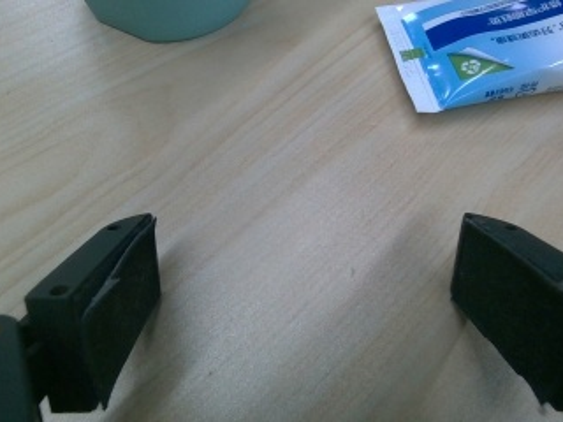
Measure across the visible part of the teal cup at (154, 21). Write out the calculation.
Actual size ≈ 5.2 cm
Edge pixels: (101, 21), (229, 21)
Size in the image = 229 − 101 = 128 px
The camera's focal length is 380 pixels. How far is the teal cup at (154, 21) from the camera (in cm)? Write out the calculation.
Depth = focal length × actual size ÷ size in the image = 380 × 5.2 ÷ 128 = 15.4 cm
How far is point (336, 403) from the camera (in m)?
0.09
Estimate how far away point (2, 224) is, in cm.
11.4
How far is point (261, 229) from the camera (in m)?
0.11
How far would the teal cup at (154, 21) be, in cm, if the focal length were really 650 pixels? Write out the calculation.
Depth = focal length × actual size ÷ size in the image = 650 × 5.2 ÷ 128 = 26.4 cm
